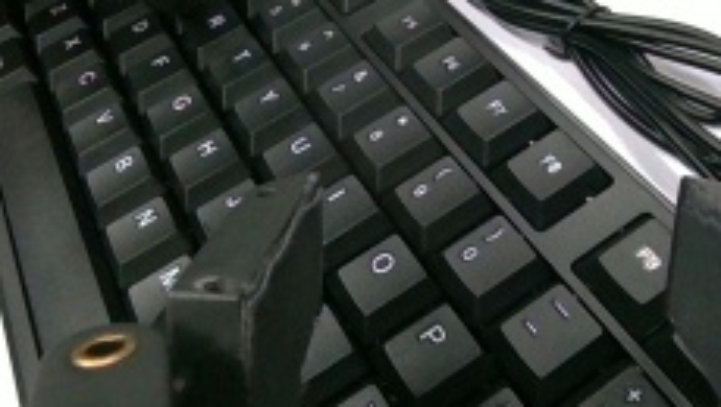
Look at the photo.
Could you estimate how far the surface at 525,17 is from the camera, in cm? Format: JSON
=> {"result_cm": 18.2}
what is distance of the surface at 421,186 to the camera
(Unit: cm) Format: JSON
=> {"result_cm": 14.2}
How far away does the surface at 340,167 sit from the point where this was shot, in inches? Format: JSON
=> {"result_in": 6.0}
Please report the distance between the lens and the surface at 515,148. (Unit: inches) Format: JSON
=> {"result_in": 5.7}
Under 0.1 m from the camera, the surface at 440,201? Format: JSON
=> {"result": false}
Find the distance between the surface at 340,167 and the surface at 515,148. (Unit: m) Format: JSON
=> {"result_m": 0.039}
